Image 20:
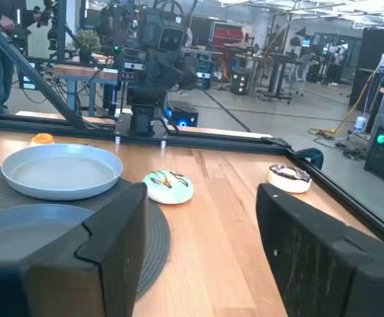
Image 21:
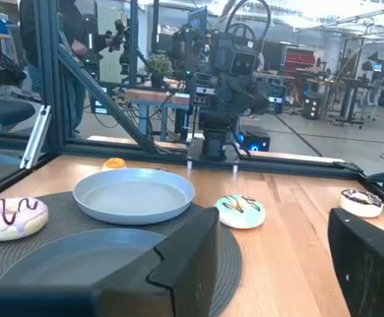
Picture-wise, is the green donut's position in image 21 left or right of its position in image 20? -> right
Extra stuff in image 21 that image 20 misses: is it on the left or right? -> left
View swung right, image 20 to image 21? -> no
